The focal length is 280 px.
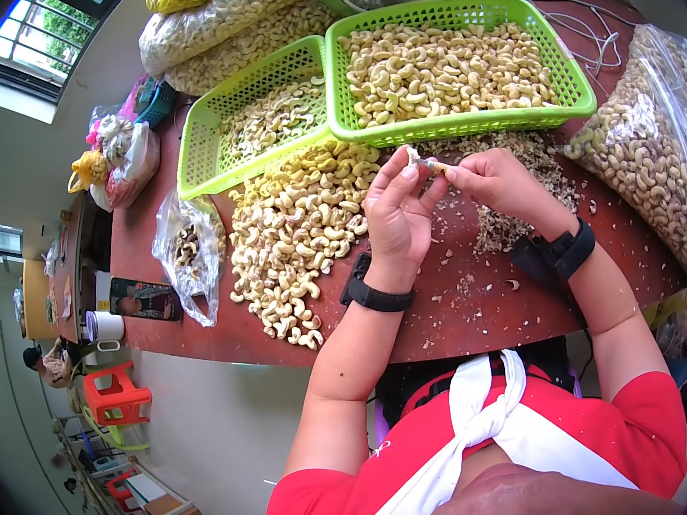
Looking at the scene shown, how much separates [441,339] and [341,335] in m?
0.13

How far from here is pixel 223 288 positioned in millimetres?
461

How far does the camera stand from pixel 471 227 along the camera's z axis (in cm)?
31.7

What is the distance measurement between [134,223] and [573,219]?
37.14 inches

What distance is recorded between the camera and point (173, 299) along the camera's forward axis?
0.48m

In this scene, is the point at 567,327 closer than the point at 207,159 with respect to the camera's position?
Yes

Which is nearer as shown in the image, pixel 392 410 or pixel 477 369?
pixel 477 369

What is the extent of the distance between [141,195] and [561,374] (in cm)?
106.9

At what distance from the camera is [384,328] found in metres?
0.29

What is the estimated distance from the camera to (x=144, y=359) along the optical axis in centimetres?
132.1

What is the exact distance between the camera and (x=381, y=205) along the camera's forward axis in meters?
0.25

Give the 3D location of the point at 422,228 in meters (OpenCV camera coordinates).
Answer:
(0.082, -0.030, 0.276)

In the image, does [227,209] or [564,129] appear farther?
[227,209]

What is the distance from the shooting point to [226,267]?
0.46 m

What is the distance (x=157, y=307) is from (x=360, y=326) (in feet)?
1.40

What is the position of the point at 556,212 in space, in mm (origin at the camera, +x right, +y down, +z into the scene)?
(192, -40, 191)

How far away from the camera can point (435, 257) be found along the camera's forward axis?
1.086 feet

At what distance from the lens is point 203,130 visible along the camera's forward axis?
480 millimetres

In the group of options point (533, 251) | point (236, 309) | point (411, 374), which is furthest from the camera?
point (236, 309)

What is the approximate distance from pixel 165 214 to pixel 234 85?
0.28 metres

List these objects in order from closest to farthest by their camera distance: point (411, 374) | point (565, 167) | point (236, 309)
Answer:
1. point (565, 167)
2. point (411, 374)
3. point (236, 309)

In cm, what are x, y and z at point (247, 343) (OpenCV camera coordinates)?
(-16.1, 14.4, 42.3)

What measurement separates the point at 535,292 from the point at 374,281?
0.21m
